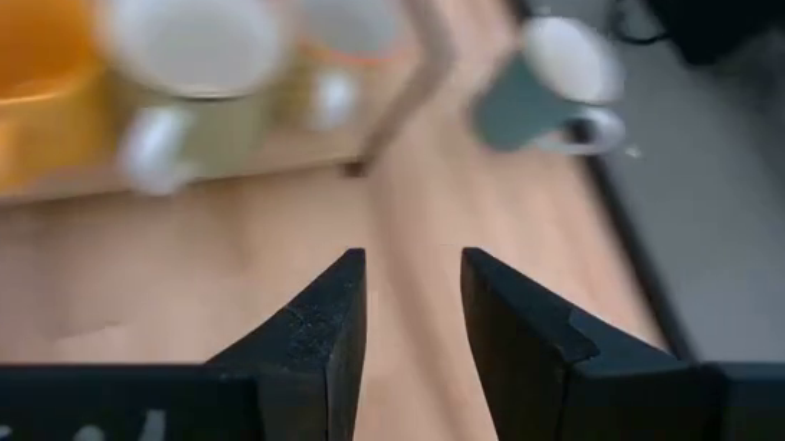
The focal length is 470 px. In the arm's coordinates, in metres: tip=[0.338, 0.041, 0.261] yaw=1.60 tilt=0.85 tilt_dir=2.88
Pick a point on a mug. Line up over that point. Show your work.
Mug: pixel (9, 52)
Going straight down, the gripper lands at: (272, 361)
Error right in the picture ≈ -0.180 m
Error up in the picture ≈ 0.153 m
Picture right, in the arm's axes = (cos(yaw), sin(yaw)) = (cos(1.60), sin(1.60)) = (-0.029, 1.000)
Picture up, in the arm's axes = (-sin(yaw), cos(yaw)) = (-1.000, -0.029)
Move = error right × picture right + error up × picture up = -0.180 × (-0.029, 1.000) + 0.153 × (-1.000, -0.029) = (-0.148, -0.184) m
Target = tip + move = (0.338, 0.041) + (-0.148, -0.184) = (0.190, -0.143) m
Distance to move = √((-0.148)² + (-0.184)²) = 0.236 m
Lined up to begin with (within 0.02 m)? 0.236 ≥ 0.02, so no
